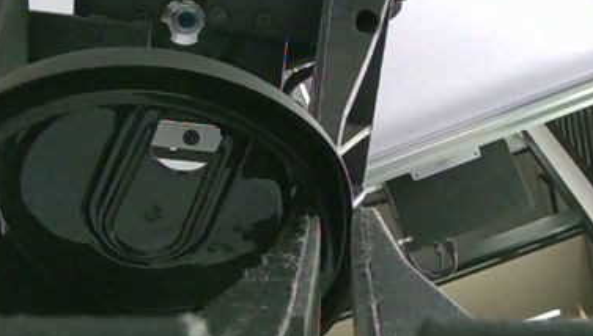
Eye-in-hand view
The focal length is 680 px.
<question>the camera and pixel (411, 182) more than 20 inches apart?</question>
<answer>Yes.</answer>
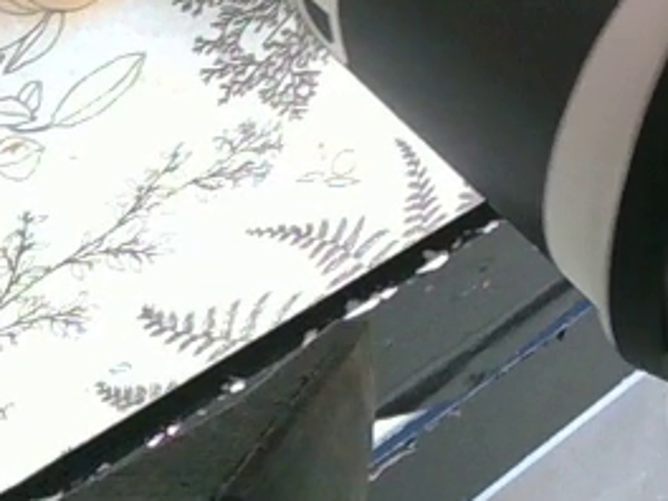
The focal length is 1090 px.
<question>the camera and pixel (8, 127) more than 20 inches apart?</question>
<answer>No.</answer>
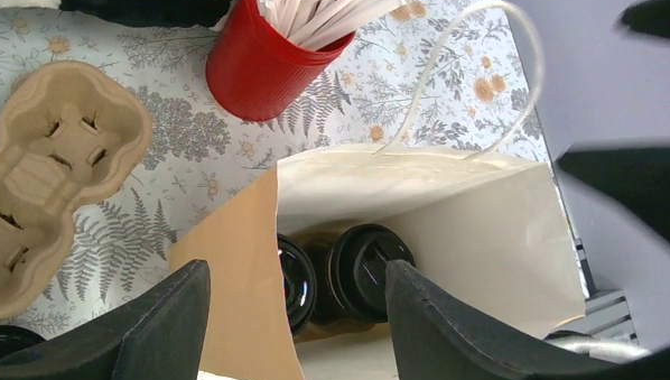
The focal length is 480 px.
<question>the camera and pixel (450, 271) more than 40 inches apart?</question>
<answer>No.</answer>
